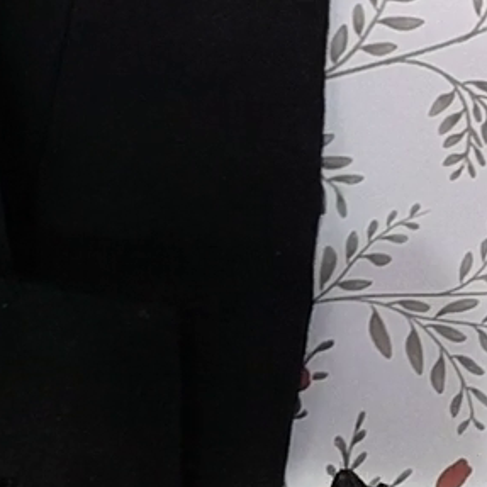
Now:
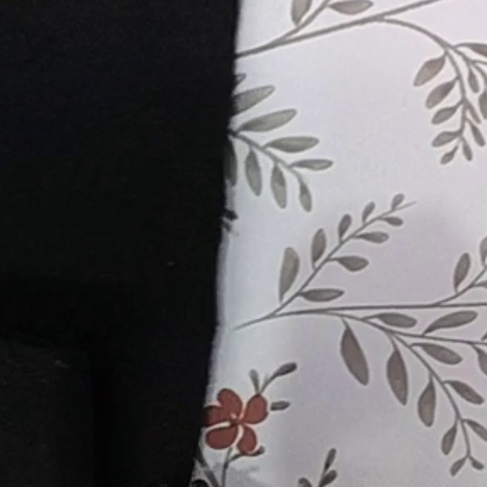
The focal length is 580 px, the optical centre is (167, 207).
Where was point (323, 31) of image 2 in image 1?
[356, 69]
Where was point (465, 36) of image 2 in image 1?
[471, 75]
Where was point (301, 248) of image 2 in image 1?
[338, 247]
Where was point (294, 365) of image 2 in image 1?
[332, 342]
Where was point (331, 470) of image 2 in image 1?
[361, 430]
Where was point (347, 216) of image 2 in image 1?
[374, 221]
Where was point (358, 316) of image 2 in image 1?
[383, 302]
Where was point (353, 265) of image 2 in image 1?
[379, 261]
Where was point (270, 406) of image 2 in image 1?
[312, 376]
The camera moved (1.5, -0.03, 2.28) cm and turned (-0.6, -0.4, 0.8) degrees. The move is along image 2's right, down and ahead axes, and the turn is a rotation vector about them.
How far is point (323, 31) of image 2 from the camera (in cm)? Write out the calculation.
In image 1: (356, 69)
Lens distortion: too large to triangulate
Depth ≈ 10.8 cm
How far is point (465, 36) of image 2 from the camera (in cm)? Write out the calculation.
In image 1: (471, 75)
Lens distortion: too large to triangulate
Depth ≈ 10.2 cm
